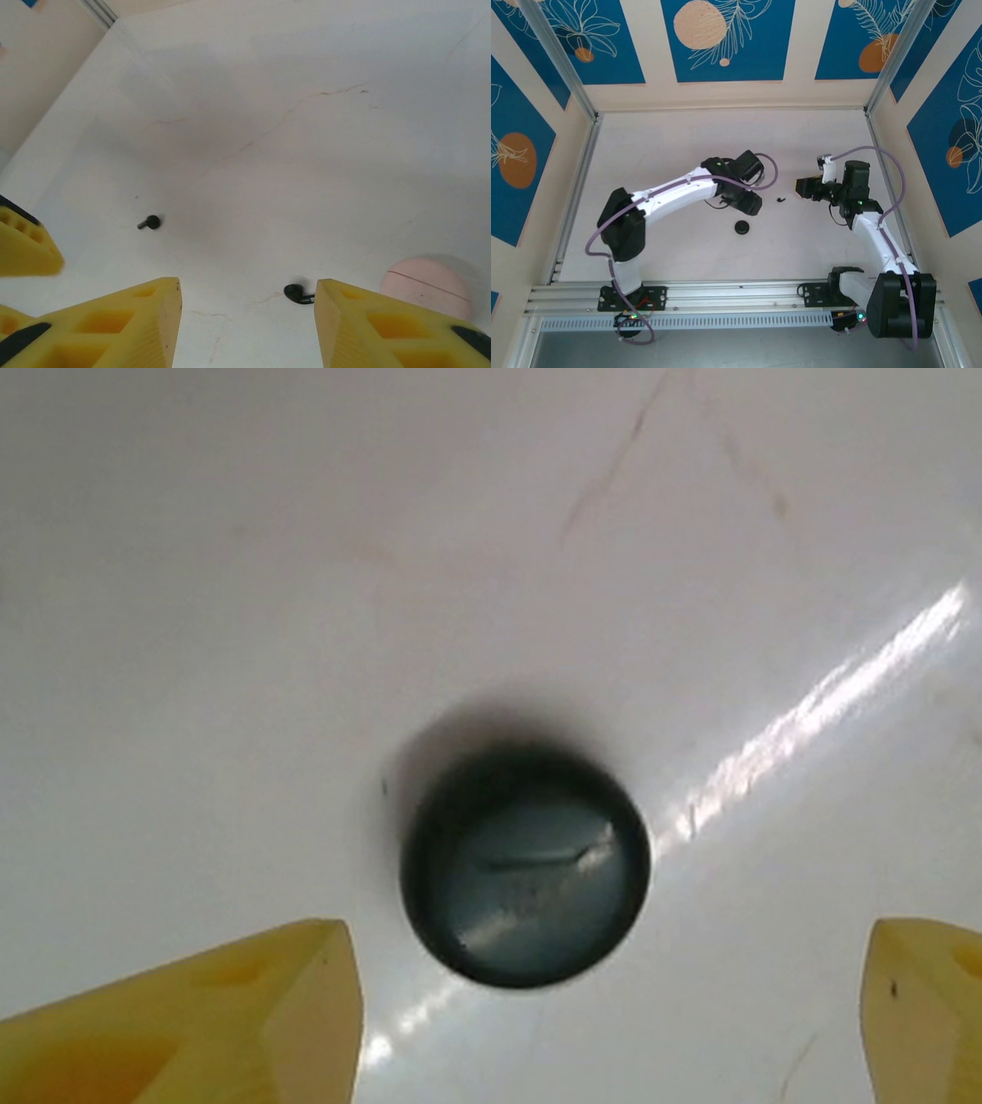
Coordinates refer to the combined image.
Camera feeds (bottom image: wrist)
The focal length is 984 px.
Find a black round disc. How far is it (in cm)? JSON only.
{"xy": [525, 862], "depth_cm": 18.4}
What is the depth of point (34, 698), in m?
0.182
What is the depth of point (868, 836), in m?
0.220
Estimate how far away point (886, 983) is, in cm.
8.5
